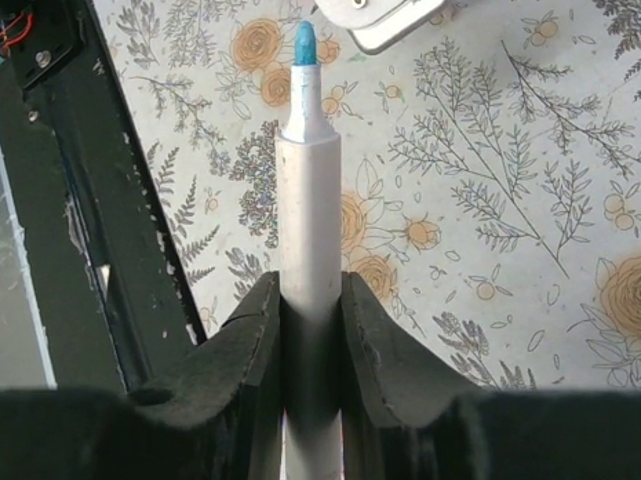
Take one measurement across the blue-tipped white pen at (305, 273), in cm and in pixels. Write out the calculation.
True span ≈ 1.2 cm
Endpoints: (279, 273), (341, 273)
Span in the image = 341 - 279 = 62 px
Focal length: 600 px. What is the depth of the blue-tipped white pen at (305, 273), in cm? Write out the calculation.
Distance = focal length · true span / span in the image = 600 · 1.2 / 62 = 11.6 cm
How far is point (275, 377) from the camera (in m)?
0.106
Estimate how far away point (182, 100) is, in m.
0.436
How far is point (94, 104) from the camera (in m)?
0.474
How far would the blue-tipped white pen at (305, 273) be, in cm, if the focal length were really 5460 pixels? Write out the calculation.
Distance = focal length · true span / span in the image = 5460 · 1.2 / 62 = 105.7 cm
